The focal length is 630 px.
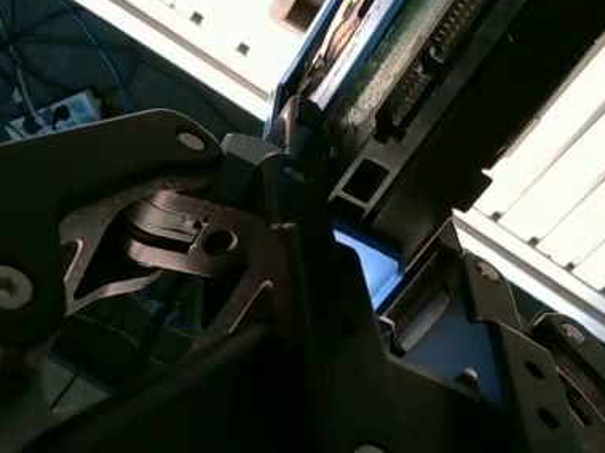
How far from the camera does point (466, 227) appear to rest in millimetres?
520

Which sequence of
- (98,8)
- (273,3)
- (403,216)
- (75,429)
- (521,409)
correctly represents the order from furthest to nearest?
1. (98,8)
2. (273,3)
3. (403,216)
4. (521,409)
5. (75,429)

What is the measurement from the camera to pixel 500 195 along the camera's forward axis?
502 millimetres

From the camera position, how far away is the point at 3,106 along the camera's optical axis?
1.439 metres

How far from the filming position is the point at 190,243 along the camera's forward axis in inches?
4.60

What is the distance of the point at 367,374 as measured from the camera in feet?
0.268

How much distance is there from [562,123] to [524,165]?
0.042 meters

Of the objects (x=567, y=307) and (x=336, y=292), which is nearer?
(x=336, y=292)

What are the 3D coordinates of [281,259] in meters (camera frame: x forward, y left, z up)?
(0.095, 0.003, -0.005)

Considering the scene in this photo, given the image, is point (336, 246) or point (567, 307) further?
point (567, 307)

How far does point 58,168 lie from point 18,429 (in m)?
0.038

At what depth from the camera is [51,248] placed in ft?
0.255

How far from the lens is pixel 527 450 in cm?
8.3

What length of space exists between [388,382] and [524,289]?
502mm

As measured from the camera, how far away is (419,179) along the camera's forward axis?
13.0 centimetres

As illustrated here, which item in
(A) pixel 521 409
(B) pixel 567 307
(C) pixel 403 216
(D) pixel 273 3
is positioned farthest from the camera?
(B) pixel 567 307

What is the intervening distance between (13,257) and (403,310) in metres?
0.083

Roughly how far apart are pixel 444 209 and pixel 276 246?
0.050 meters

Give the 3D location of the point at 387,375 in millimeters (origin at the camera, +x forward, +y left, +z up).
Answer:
(83, -11, -20)

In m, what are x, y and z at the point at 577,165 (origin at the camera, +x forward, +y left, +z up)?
(0.480, -0.210, 0.047)

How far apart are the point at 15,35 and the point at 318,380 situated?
149.1 centimetres

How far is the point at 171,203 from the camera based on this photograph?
11.0 centimetres

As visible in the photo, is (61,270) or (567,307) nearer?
(61,270)
